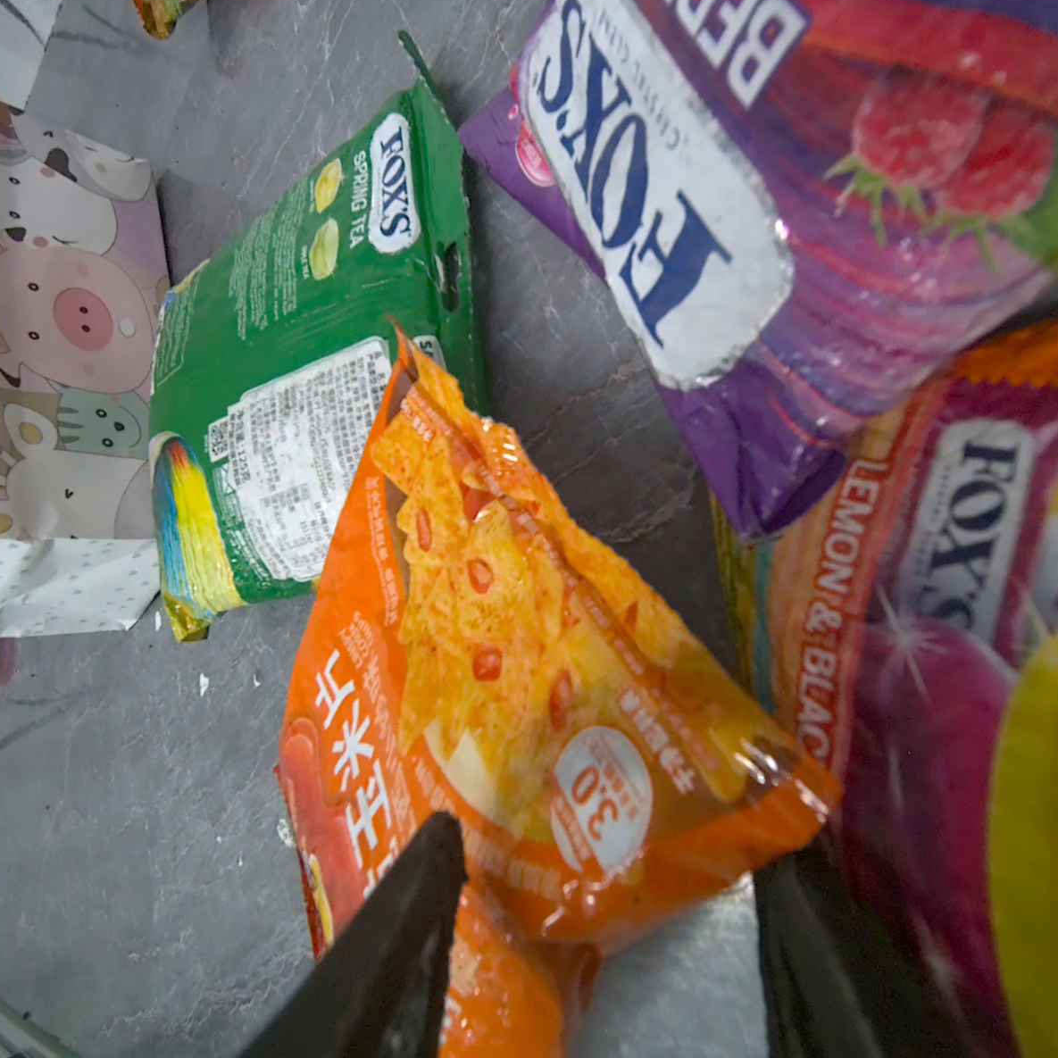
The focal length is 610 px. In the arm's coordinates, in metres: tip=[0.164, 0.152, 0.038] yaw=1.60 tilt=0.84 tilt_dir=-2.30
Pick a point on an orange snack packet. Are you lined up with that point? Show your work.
Orange snack packet: at (510, 691)
Going straight down, the gripper lands at: (594, 847)
Gap right in the picture ≈ -0.012 m
Gap up in the picture ≈ 0.022 m
Picture right, in the arm's axes = (cos(yaw), sin(yaw)) = (cos(1.60), sin(1.60)) = (-0.029, 1.000)
Picture up, in the arm's axes = (-sin(yaw), cos(yaw)) = (-1.000, -0.029)
Move = gap right × picture right + gap up × picture up = -0.012 × (-0.029, 1.000) + 0.022 × (-1.000, -0.029) = (-0.022, -0.013) m
Target = tip + move = (0.164, 0.152) + (-0.022, -0.013) = (0.142, 0.139) m
Length of the move = √((-0.022)² + (-0.013)²) = 0.026 m
Lined up (within 0.02 m)? 0.026 ≥ 0.02, so no
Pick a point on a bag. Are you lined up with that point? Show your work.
Bag: at (837, 167)
Going straight down, the gripper lands at: (594, 847)
Gap right in the picture ≈ 0.041 m
Gap up in the picture ≈ 0.087 m
Picture right, in the arm's axes = (cos(yaw), sin(yaw)) = (cos(1.60), sin(1.60)) = (-0.029, 1.000)
Picture up, in the arm's axes = (-sin(yaw), cos(yaw)) = (-1.000, -0.029)
Move = gap right × picture right + gap up × picture up = 0.041 × (-0.029, 1.000) + 0.087 × (-1.000, -0.029) = (-0.088, 0.038) m
Target = tip + move = (0.164, 0.152) + (-0.088, 0.038) = (0.076, 0.190) m
Length of the move = √((-0.088)² + 0.038²) = 0.096 m
Lined up (within 0.02 m)? 0.096 ≥ 0.02, so no
